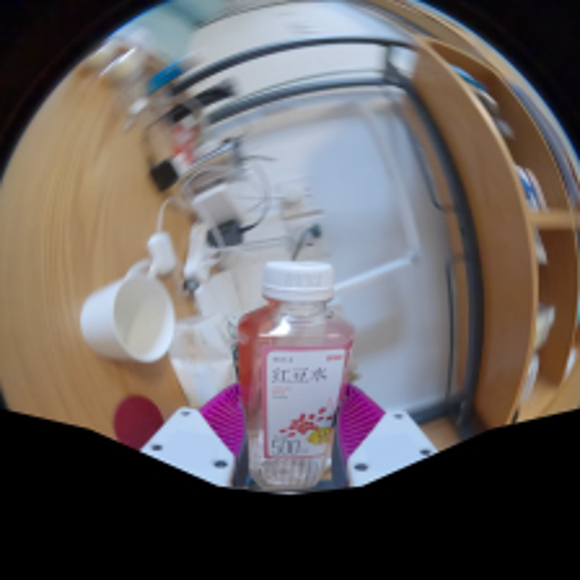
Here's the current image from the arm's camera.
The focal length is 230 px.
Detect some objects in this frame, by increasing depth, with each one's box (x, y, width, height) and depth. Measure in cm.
dark red coaster: [114, 396, 49, 55]; 17.9 cm
white mug: [80, 269, 96, 93]; 19.8 cm
white charger: [148, 230, 28, 47]; 27.7 cm
white plastic bag: [171, 316, 65, 93]; 28.3 cm
black metal rack: [171, 36, 313, 402]; 33.9 cm
white charger: [192, 184, 51, 44]; 35.4 cm
black power adapter: [207, 220, 39, 29]; 37.0 cm

